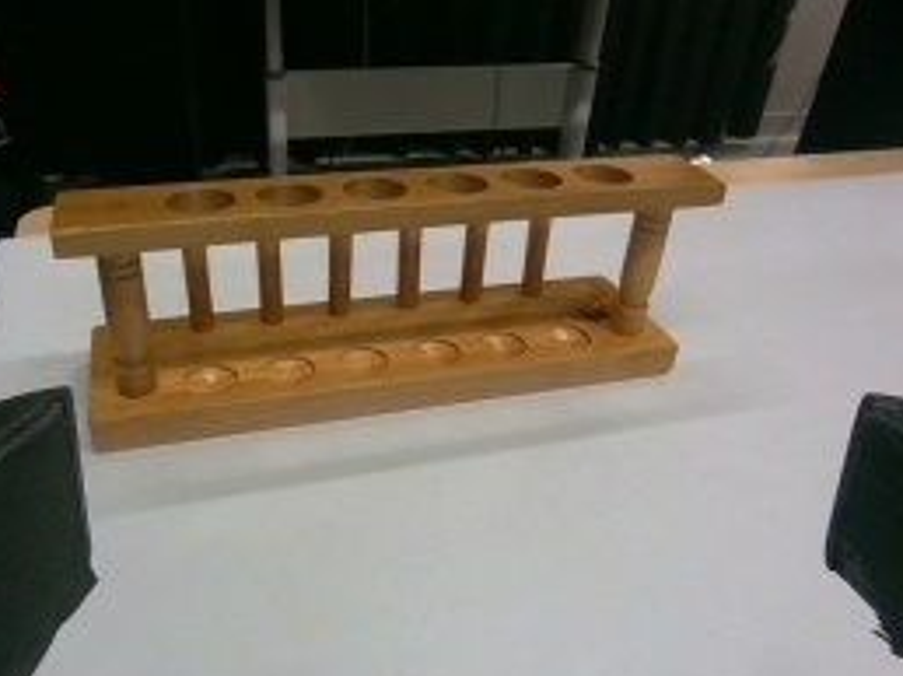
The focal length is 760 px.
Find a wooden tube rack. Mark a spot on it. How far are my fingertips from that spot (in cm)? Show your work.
Where the fingertips would meet: at (449, 440), depth ≈ 11.4 cm
Wooden tube rack: at (201, 376), depth ≈ 29.4 cm
Ahead = object depth - fingertip depth = 29.4 - 11.4 = 18.0 cm
Right of the fingertips ≈ -8.1 cm
Down from the fingertips ≈ -1.3 cm
Straight-line distance = √(ahead² + right² + down²) = √(18.0² + (-8.1)² + (-1.3)²) = 19.8 cm
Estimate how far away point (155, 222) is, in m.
0.24
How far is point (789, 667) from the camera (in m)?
0.21
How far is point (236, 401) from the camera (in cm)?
28.2
